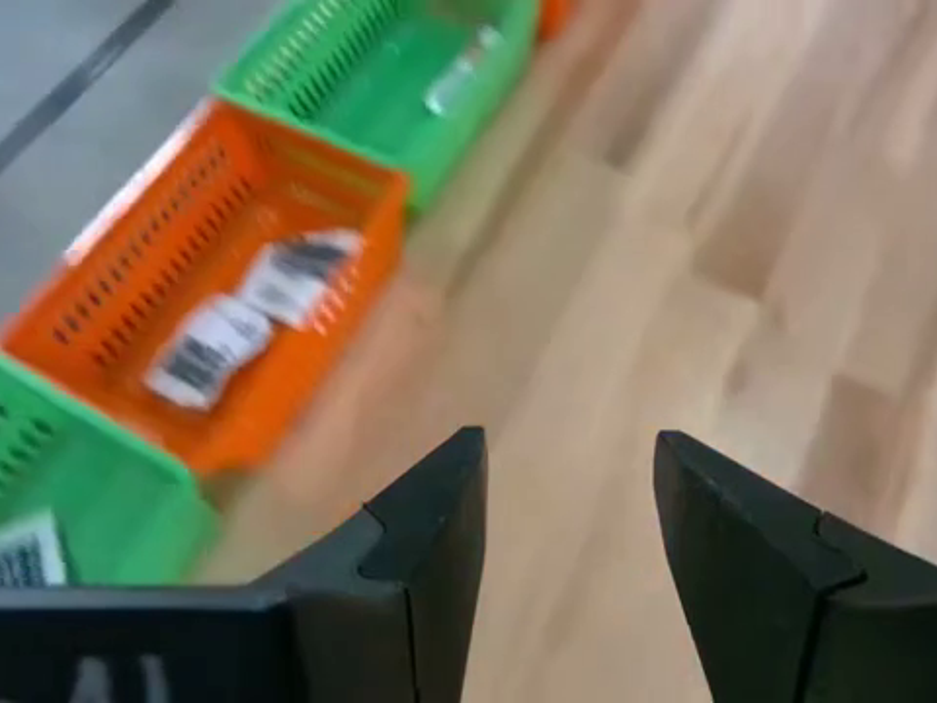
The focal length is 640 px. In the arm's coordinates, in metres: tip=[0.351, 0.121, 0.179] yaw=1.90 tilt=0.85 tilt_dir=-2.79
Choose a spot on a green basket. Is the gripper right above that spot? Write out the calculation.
Green basket: at (8, 455)
Spot straight below the gripper: (563, 604)
Gap right in the image ~ -0.237 m
Gap up in the image ~ 0.058 m
Image right, in the arm's axes = (cos(yaw), sin(yaw)) = (cos(1.90), sin(1.90)) = (-0.323, 0.946)
Image up, in the arm's axes = (-sin(yaw), cos(yaw)) = (-0.946, -0.323)
Move = gap right * image right + gap up * image up = -0.237 * (-0.323, 0.946) + 0.058 * (-0.946, -0.323) = (0.022, -0.243) m
New position = tip + move = (0.351, 0.121) + (0.022, -0.243) = (0.373, -0.122) m
Distance to move = sqrt(0.022**2 + (-0.243)**2) = 0.244 m
Lined up (within 0.02 m)? 0.244 >= 0.02, so no
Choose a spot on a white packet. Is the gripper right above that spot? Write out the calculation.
White packet: at (227, 330)
Spot straight below the gripper: (563, 604)
Gap right in the image ~ -0.158 m
Gap up in the image ~ 0.123 m
Image right, in the arm's axes = (cos(yaw), sin(yaw)) = (cos(1.90), sin(1.90)) = (-0.323, 0.946)
Image up, in the arm's axes = (-sin(yaw), cos(yaw)) = (-0.946, -0.323)
Move = gap right * image right + gap up * image up = -0.158 * (-0.323, 0.946) + 0.123 * (-0.946, -0.323) = (-0.065, -0.189) m
New position = tip + move = (0.351, 0.121) + (-0.065, -0.189) = (0.286, -0.068) m
Distance to move = sqrt((-0.065)**2 + (-0.189)**2) = 0.200 m
Lined up (within 0.02 m)? 0.200 >= 0.02, so no
